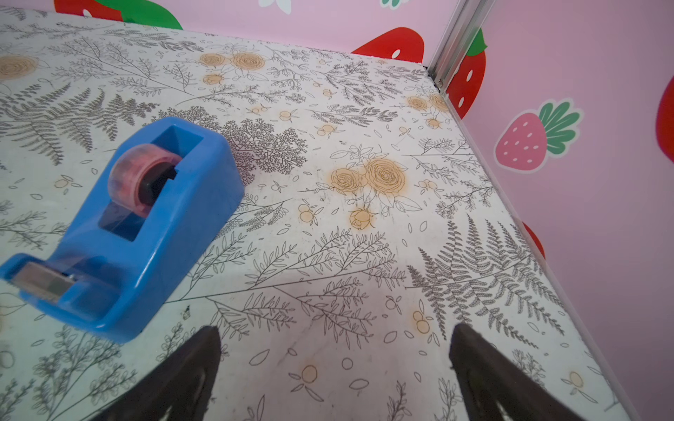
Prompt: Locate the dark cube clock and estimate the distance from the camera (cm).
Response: I don't see the dark cube clock anywhere in the frame.

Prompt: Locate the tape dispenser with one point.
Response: (145, 225)

